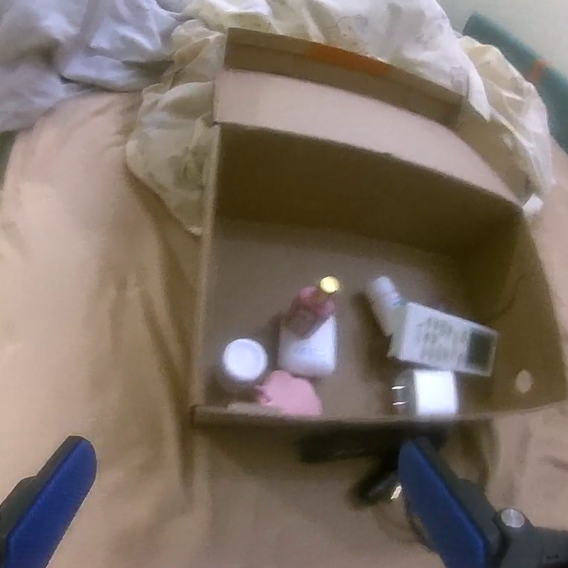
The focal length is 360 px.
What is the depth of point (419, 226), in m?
0.30
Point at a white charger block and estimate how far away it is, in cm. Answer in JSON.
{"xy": [311, 358], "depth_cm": 25.7}
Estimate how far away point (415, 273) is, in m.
0.32
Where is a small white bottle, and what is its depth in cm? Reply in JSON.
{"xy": [384, 297], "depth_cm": 28.1}
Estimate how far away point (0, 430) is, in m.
0.21
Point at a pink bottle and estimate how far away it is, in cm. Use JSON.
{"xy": [311, 305], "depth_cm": 22.5}
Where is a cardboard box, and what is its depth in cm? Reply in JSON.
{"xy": [347, 167], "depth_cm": 24.1}
